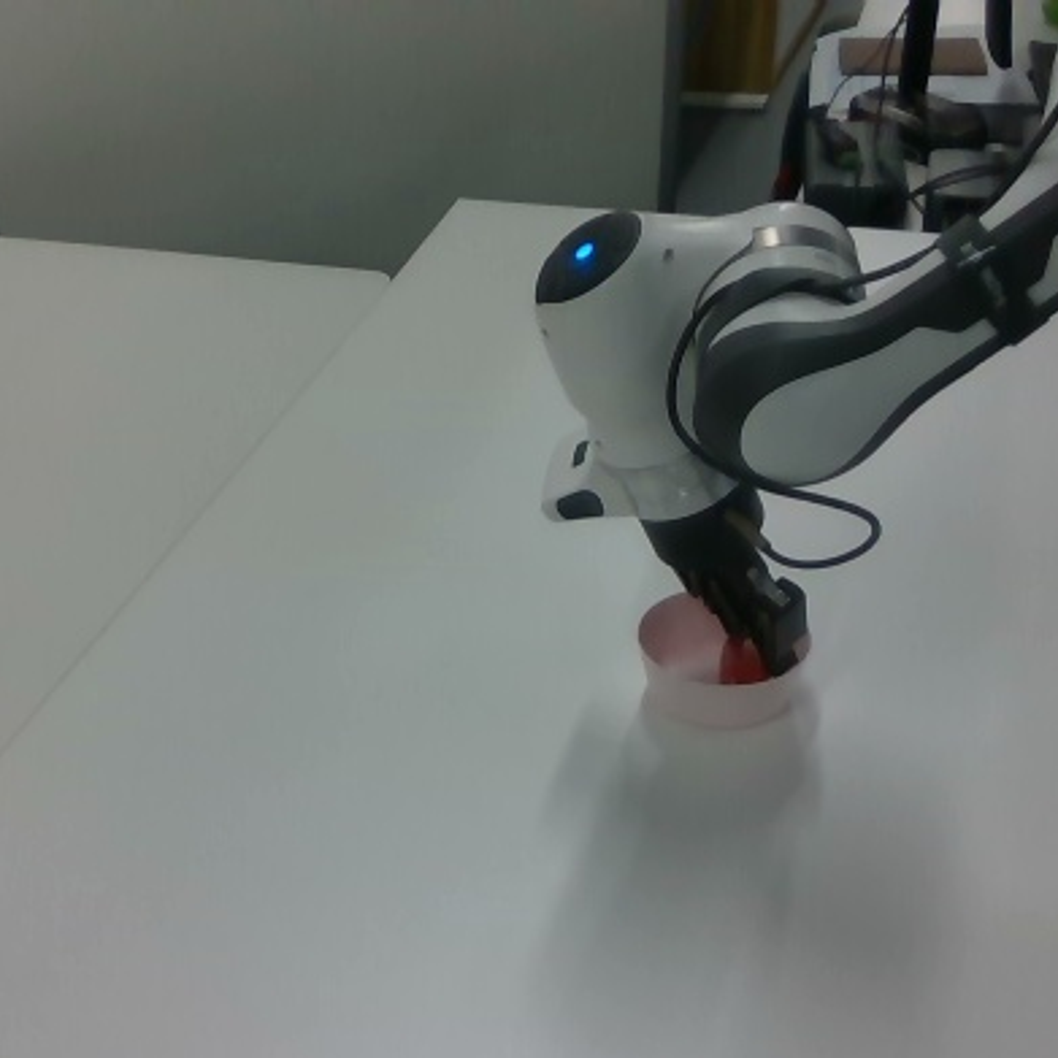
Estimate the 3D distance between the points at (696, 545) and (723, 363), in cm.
19.2
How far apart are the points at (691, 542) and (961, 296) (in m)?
0.261
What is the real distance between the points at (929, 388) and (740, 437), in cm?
9.7
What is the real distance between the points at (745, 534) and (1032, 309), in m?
0.255
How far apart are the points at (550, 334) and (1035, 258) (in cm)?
25.8
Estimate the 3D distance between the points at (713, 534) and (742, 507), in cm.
2.5
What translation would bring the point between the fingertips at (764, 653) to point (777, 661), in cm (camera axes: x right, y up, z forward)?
-0.1, -0.5, -4.1
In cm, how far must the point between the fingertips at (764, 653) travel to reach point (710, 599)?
6.2
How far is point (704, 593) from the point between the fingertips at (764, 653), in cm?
7.1
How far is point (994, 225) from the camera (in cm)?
80.2
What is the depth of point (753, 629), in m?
1.091
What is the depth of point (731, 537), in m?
1.031
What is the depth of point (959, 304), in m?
0.812
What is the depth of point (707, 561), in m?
1.041
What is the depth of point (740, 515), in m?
1.027
